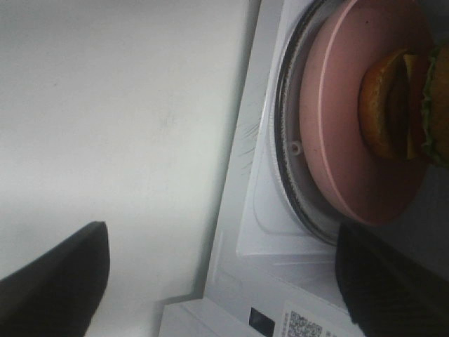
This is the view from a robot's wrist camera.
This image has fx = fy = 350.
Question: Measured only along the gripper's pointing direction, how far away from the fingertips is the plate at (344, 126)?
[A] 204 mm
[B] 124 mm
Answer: A

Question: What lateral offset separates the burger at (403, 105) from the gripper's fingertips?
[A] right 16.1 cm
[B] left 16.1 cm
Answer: A

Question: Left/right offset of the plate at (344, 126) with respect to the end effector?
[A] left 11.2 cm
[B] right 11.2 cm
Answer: B

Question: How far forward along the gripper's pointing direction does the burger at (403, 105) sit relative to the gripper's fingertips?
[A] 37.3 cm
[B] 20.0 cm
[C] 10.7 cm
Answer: B

